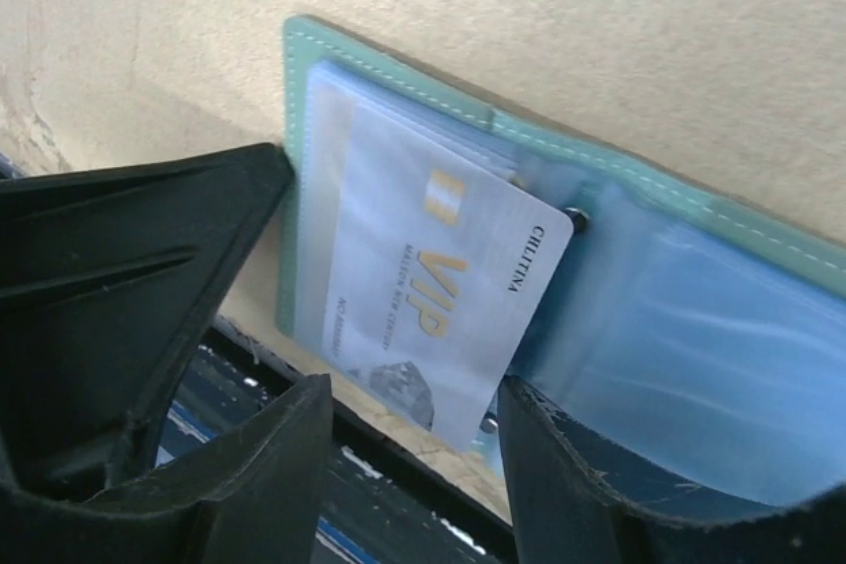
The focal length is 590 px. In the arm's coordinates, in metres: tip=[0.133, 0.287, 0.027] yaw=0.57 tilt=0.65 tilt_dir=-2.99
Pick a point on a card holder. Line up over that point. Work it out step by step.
Card holder: at (770, 363)
Going straight down, the gripper lands at: (440, 366)
Offset right in the image ≈ 0.070 m
Offset up in the image ≈ 0.030 m
Image right, in the arm's axes = (cos(yaw), sin(yaw)) = (cos(0.57), sin(0.57)) = (0.842, 0.540)
Image up, in the arm's axes = (-sin(yaw), cos(yaw)) = (-0.540, 0.842)
Move = offset right * image right + offset up * image up = 0.070 * (0.842, 0.540) + 0.030 * (-0.540, 0.842) = (0.043, 0.063) m
New position = tip + move = (0.133, 0.287) + (0.043, 0.063) = (0.176, 0.350) m
Distance to move = sqrt(0.043^2 + 0.063^2) = 0.076 m
Lined up before the move (within 0.02 m)? 0.076 >= 0.02, so no
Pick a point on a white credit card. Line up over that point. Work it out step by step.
White credit card: at (450, 241)
Going straight down, the gripper lands at: (440, 366)
Offset right in the image ≈ 0.002 m
Offset up in the image ≈ 0.038 m
Image right, in the arm's axes = (cos(yaw), sin(yaw)) = (cos(0.57), sin(0.57)) = (0.842, 0.540)
Image up, in the arm's axes = (-sin(yaw), cos(yaw)) = (-0.540, 0.842)
Move = offset right * image right + offset up * image up = 0.002 * (0.842, 0.540) + 0.038 * (-0.540, 0.842) = (-0.019, 0.033) m
New position = tip + move = (0.133, 0.287) + (-0.019, 0.033) = (0.114, 0.320) m
Distance to move = sqrt((-0.019)^2 + 0.033^2) = 0.038 m
Lined up before the move (within 0.02 m)? 0.038 >= 0.02, so no
